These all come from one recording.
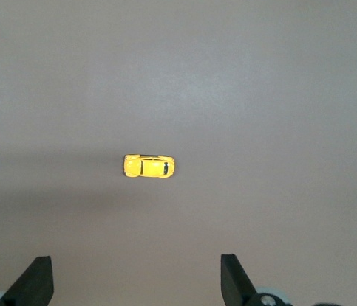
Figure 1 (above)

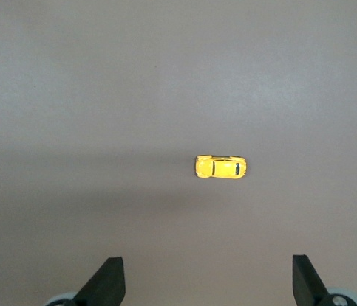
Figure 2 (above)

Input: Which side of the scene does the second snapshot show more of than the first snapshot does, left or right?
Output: Left
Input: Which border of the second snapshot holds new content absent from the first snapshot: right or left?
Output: Left
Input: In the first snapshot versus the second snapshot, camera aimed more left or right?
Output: Right
